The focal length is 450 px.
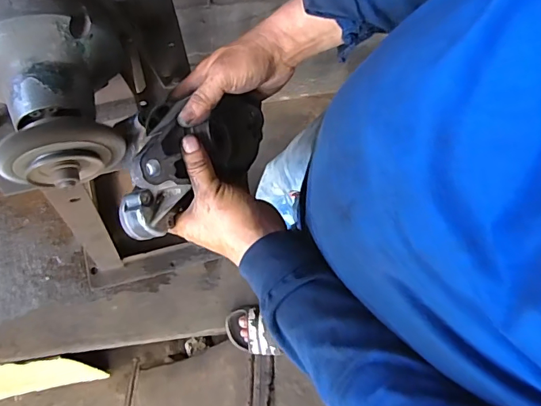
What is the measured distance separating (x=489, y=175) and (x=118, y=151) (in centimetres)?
31.3

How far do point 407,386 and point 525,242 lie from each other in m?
0.15

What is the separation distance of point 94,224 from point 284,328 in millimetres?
642

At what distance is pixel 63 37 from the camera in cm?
37.3

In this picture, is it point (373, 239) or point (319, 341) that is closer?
point (373, 239)

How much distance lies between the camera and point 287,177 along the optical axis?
0.72 m

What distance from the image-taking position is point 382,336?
1.137ft

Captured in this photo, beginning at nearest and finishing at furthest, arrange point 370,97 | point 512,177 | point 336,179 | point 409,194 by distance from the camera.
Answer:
point 512,177, point 409,194, point 370,97, point 336,179

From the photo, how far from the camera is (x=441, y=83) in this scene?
0.25 m

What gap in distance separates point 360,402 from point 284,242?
0.14 m

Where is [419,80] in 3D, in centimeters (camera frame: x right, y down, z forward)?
(8.0, -6.8, 25.9)

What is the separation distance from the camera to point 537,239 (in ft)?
0.67

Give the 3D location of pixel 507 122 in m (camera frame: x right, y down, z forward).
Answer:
(0.111, -0.039, 0.233)

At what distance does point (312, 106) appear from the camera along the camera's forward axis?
4.753 feet

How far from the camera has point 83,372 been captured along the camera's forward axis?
1.81 meters

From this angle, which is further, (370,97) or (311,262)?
(311,262)

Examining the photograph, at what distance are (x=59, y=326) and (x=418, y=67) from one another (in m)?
1.23

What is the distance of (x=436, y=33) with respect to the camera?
0.27 meters

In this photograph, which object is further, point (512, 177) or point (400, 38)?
point (400, 38)

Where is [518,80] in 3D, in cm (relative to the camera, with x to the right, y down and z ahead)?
(11.6, -5.9, 23.3)

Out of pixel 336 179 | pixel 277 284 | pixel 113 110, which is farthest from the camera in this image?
pixel 113 110

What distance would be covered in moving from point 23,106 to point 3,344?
3.477 feet

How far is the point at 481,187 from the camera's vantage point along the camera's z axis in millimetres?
235
